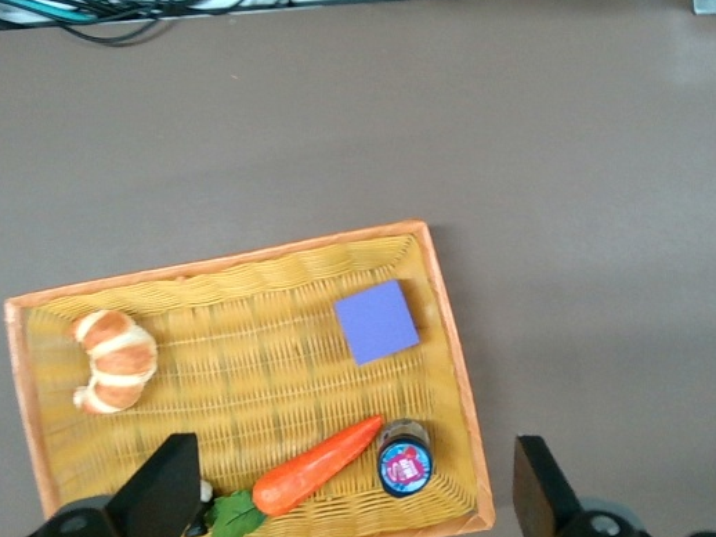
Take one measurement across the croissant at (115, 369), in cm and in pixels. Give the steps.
Actual size ≈ 9.4 cm
Opposite edges: (114, 311), (116, 411)
Size in pixels = √((116 − 114)² + (411 − 311)²) = 100 px
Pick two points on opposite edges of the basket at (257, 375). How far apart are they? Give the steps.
Actual size ≈ 39.7 cm
Opposite edges: (30, 455), (464, 371)
Size in pixels = √((464 − 30)² + (455 − 371)²) = 442 px
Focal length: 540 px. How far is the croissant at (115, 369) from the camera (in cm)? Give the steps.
Depth = focal length × actual size / size in pixels = 540 × 9.4 / 100 = 50.8 cm
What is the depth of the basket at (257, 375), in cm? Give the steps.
Depth = focal length × actual size / size in pixels = 540 × 39.7 / 442 = 48.5 cm
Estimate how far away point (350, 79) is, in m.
0.553
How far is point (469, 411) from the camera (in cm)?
47.2
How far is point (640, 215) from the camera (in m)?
0.548
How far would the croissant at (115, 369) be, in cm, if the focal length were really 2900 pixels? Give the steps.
Depth = focal length × actual size / size in pixels = 2900 × 9.4 / 100 = 272.6 cm
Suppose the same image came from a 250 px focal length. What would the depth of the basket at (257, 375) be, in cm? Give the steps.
Depth = focal length × actual size / size in pixels = 250 × 39.7 / 442 = 22.5 cm
